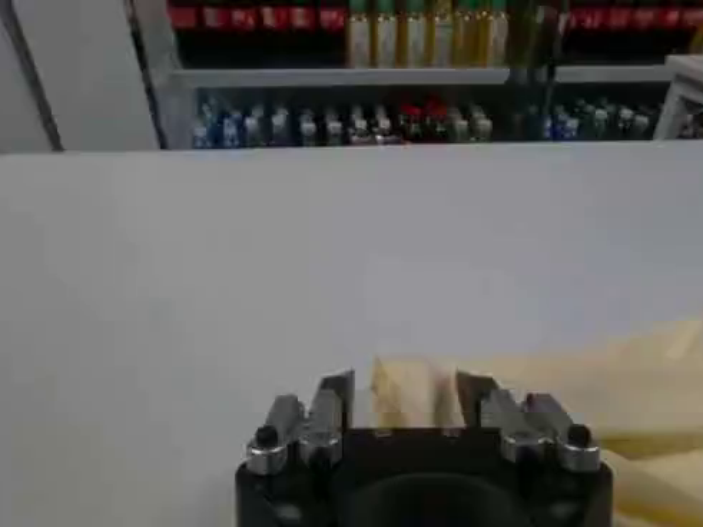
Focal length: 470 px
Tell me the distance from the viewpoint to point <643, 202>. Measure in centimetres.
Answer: Around 46 centimetres
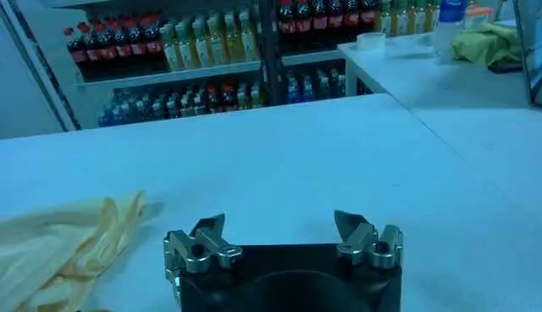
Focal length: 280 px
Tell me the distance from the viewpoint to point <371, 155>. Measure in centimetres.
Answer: Around 44 centimetres
